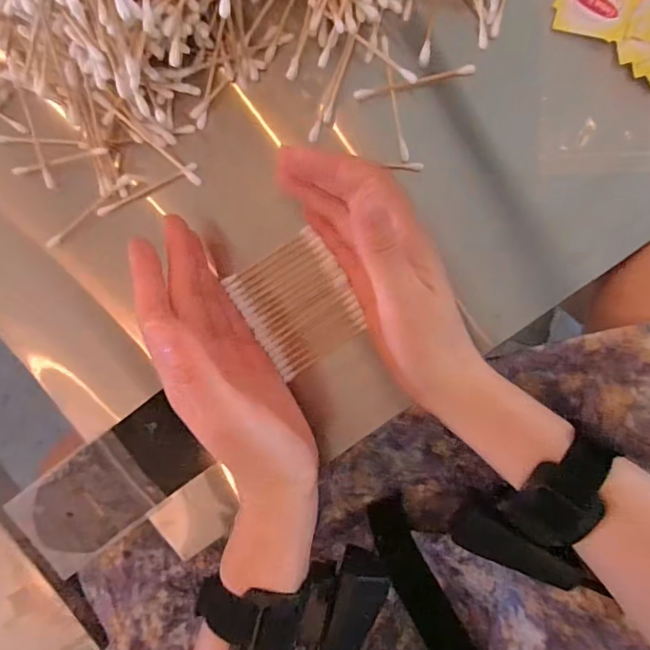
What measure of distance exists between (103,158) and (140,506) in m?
0.227

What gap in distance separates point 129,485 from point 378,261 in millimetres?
242

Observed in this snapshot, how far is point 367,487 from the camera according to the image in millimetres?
379

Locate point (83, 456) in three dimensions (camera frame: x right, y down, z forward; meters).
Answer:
(-0.161, 0.089, 0.331)

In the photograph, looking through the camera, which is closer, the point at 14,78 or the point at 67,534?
the point at 14,78

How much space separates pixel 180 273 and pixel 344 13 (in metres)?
0.168

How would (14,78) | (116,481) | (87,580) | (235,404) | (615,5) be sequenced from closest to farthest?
(235,404) → (615,5) → (14,78) → (116,481) → (87,580)

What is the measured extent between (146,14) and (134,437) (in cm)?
24.6

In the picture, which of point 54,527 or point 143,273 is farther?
point 54,527

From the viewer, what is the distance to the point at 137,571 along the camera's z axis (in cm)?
36.3

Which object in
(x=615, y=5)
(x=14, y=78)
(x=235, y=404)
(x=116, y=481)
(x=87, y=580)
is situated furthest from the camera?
(x=87, y=580)

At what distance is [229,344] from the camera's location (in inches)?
10.69

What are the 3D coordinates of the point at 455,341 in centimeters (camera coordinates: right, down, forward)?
(6.2, 0.8, 21.6)

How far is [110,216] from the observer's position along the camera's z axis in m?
0.310

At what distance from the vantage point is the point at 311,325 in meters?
0.296

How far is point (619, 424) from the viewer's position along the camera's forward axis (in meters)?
0.257

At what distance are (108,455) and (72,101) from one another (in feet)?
0.719

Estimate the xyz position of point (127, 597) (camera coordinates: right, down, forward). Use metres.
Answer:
(-0.143, 0.200, 0.358)

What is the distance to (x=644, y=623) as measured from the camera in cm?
22.3

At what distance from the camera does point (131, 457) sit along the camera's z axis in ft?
1.073

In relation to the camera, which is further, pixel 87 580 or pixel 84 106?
pixel 87 580

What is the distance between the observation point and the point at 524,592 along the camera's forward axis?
30.9cm

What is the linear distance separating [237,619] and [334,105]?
28.3 centimetres
